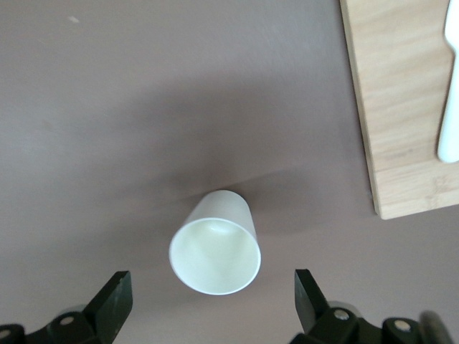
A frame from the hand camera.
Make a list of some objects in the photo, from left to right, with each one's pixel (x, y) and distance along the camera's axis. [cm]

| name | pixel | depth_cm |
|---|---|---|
| white cup | [216, 251] | 28.6 |
| wooden cutting board | [401, 58] | 22.8 |

